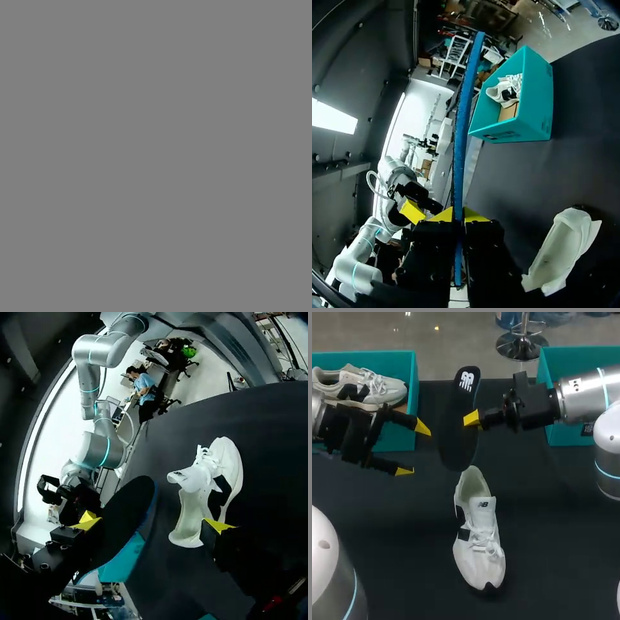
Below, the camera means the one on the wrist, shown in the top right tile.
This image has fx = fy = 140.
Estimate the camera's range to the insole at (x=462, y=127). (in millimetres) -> 74
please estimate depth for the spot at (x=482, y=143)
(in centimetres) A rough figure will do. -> 80
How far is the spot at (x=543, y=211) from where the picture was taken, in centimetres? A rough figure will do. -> 28
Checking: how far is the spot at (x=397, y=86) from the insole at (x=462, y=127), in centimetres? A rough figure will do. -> 523
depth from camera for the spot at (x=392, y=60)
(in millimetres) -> 3283
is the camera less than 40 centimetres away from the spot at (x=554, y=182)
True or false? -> True
